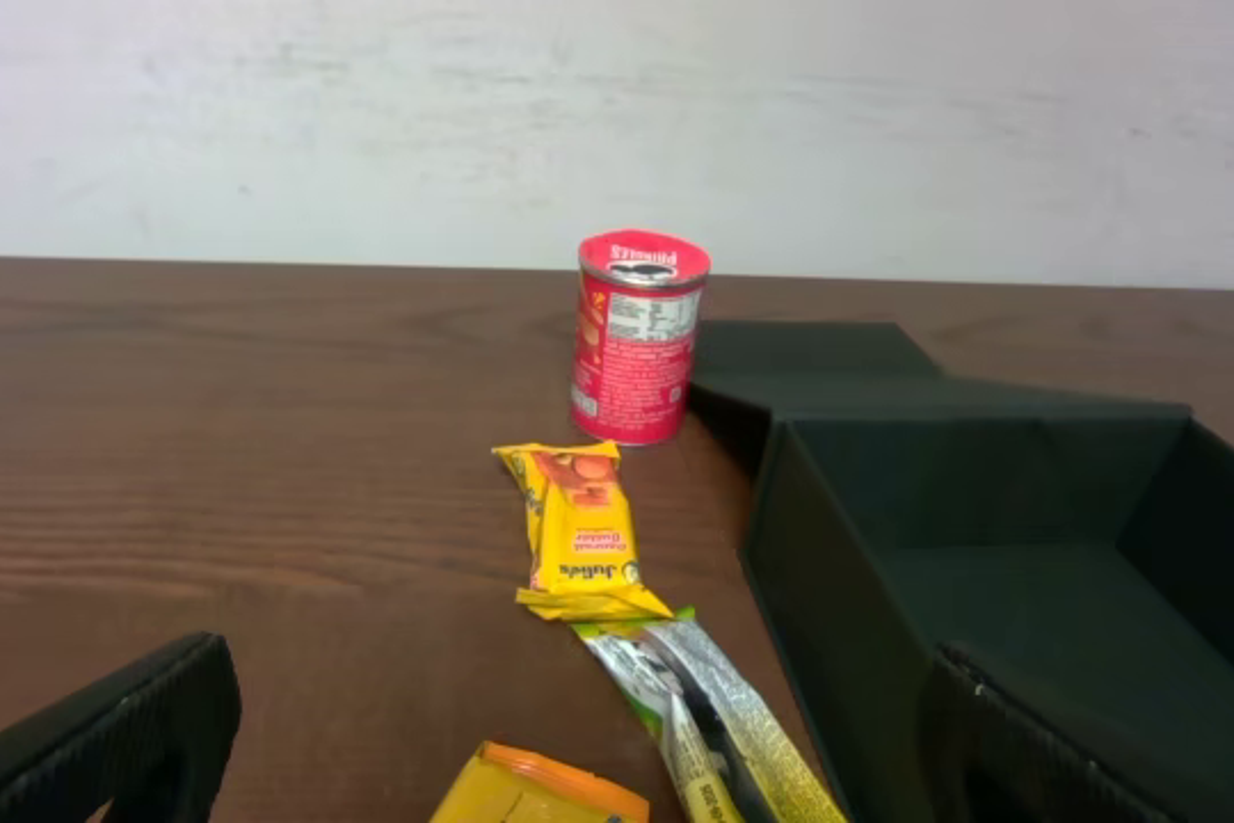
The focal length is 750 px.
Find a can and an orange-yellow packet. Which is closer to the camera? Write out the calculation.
Can: at (634, 337), depth ≈ 38.5 cm
Orange-yellow packet: at (531, 787), depth ≈ 22.8 cm
Compare the depths: 22.8 < 38.5
Closer: orange-yellow packet
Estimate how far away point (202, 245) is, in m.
0.61
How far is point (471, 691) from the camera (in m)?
0.28
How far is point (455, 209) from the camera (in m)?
0.61
